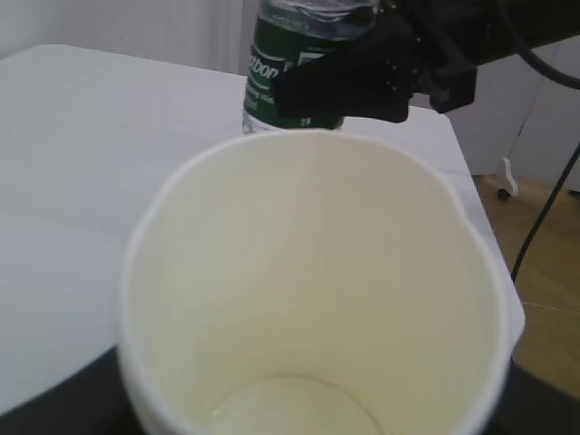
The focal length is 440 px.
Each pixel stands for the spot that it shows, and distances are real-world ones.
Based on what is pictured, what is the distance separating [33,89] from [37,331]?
1.202 ft

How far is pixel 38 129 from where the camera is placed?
0.430 meters

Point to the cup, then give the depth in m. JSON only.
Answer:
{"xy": [313, 299], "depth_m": 0.133}

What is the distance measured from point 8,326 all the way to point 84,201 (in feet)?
0.409

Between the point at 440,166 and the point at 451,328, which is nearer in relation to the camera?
the point at 451,328

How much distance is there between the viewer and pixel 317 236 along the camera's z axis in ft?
0.402

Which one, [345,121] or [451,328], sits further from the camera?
[345,121]

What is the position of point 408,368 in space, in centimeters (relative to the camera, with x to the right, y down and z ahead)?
(2.6, 3.7, 9.9)

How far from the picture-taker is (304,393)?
0.145 meters

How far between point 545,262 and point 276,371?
5.572 feet

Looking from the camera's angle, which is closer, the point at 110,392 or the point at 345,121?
the point at 110,392

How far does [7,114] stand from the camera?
1.464 feet

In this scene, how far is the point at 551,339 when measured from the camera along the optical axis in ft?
4.173

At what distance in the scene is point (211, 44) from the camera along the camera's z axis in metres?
1.377

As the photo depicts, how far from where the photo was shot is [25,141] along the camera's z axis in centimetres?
40.6

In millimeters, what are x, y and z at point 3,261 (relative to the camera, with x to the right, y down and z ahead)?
(-177, 36, 278)

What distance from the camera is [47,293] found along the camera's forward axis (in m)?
0.260

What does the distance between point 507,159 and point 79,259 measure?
6.434 ft
